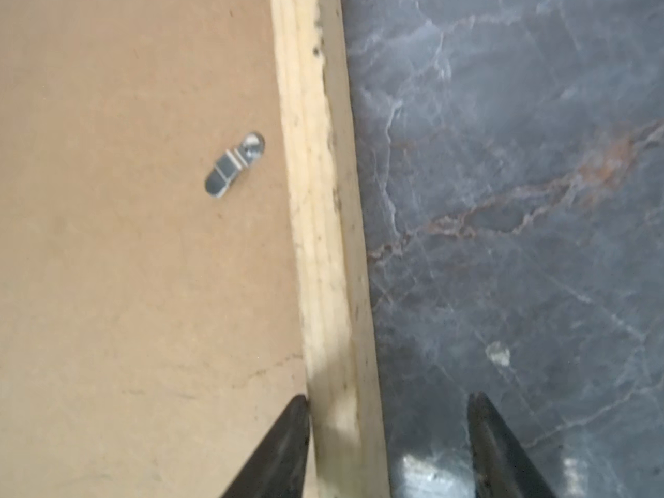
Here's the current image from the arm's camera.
the camera and the spot at (12, 203) more than 0.3 m apart? Answer yes or no.

no

the camera and the spot at (6, 293) more than 0.075 m apart? Answer yes or no.

yes

the camera and the spot at (200, 493) more than 0.3 m apart? Answer yes or no.

no

the camera and the spot at (425, 253) more than 0.058 m apart? Answer yes or no.

yes

the camera and the spot at (400, 323) more than 0.23 m apart? Answer yes or no.

no

the camera and the spot at (662, 322) more than 0.03 m apart? Answer yes or no.

yes

Depth reading at the spot at (169, 342) in meters?

roughly 0.131 m

In three-dimensional space, how far apart are the spot at (400, 323) and the spot at (6, 293) in meters?

roughly 0.150 m

